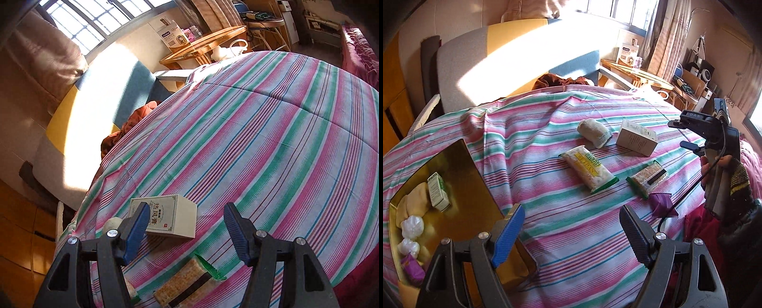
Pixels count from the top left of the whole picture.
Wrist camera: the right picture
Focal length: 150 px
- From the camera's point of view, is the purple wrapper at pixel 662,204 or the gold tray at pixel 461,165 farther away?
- The gold tray
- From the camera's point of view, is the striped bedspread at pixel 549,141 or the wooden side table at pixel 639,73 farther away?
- The wooden side table
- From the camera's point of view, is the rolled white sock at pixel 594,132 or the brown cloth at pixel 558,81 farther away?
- The brown cloth
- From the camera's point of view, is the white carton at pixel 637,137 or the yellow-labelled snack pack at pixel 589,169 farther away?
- The white carton
